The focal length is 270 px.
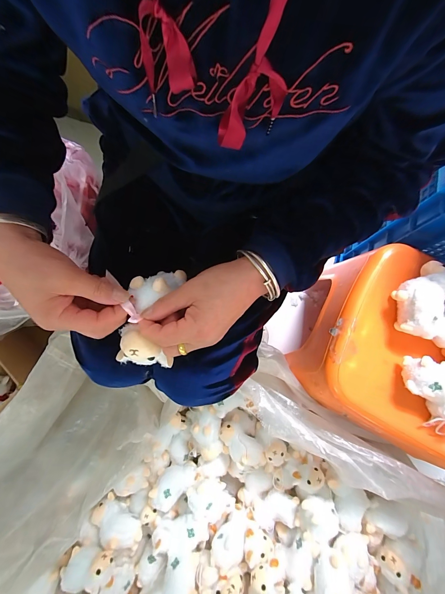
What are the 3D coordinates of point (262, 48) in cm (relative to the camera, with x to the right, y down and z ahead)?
(2.5, -15.9, 16.9)

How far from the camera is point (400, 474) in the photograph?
18.47 inches

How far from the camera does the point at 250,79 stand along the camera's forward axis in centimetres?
18.5

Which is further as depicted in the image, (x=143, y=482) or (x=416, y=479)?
(x=143, y=482)

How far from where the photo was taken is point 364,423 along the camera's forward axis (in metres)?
0.471

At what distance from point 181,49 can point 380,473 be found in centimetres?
66.7

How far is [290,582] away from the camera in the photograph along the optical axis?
522 mm

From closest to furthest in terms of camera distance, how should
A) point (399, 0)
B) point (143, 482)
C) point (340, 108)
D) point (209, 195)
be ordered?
1. point (399, 0)
2. point (340, 108)
3. point (209, 195)
4. point (143, 482)

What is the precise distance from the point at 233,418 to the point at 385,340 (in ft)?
1.313

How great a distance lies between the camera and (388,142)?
25.7cm

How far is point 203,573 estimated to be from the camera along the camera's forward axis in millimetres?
543

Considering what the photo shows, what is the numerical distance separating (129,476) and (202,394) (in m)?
0.437

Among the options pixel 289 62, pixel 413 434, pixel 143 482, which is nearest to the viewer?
pixel 289 62

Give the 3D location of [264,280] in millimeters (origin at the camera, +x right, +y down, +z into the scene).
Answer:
(44, -18, 278)

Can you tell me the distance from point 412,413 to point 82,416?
2.174 ft

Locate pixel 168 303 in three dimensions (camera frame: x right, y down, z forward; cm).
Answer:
(-5.7, 0.6, 28.0)

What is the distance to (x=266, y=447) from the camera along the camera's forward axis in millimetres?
664

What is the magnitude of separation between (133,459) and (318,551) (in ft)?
1.393

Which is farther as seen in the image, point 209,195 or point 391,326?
point 391,326

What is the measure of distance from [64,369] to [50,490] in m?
0.261

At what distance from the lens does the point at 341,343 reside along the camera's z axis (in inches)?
18.12

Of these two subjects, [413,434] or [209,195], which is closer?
[209,195]

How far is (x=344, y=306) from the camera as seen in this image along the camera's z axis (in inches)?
19.07
